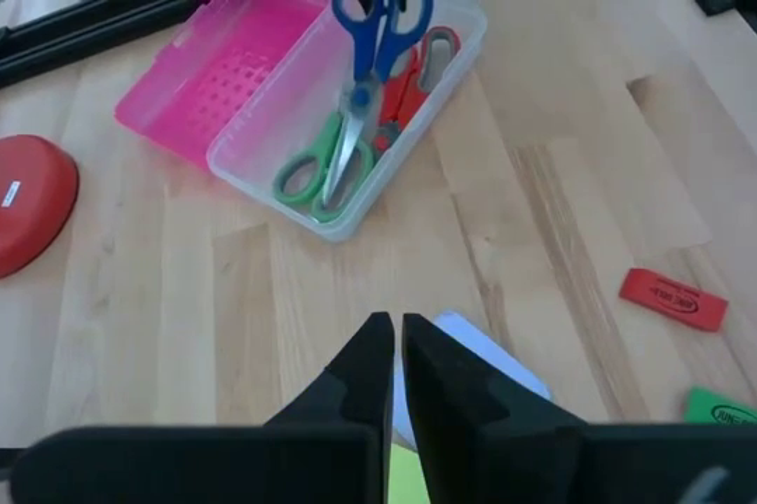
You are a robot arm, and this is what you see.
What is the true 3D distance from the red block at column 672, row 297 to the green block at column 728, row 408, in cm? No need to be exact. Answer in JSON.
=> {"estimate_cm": 6}
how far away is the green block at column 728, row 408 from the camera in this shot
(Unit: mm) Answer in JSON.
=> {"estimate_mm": 226}
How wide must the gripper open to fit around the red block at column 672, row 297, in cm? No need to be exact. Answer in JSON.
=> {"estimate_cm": 2}
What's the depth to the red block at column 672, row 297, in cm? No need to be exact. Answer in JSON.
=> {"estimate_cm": 25}
